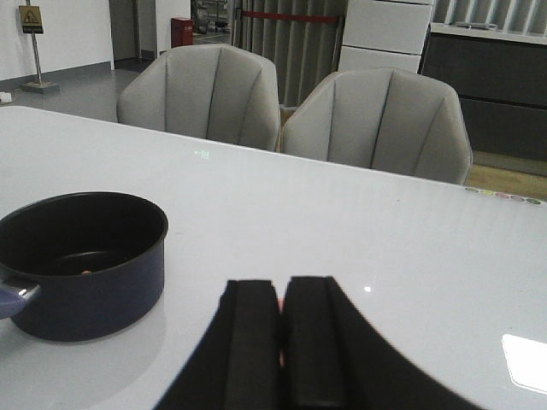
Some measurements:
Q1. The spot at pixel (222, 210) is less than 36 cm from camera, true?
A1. no

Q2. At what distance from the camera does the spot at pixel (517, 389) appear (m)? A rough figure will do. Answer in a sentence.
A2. Looking through the camera, the spot at pixel (517, 389) is about 0.41 m away.

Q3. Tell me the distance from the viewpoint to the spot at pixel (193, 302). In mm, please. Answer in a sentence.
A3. The spot at pixel (193, 302) appears at a camera distance of 480 mm.

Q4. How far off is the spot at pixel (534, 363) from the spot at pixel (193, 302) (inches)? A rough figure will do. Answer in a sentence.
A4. From the spot at pixel (193, 302) to the spot at pixel (534, 363) it is 15 in.

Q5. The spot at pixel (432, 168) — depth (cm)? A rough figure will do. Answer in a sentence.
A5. The camera sees the spot at pixel (432, 168) at a depth of 103 cm.

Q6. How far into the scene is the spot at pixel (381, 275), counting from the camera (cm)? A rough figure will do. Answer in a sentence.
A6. The spot at pixel (381, 275) has a depth from the camera of 56 cm.

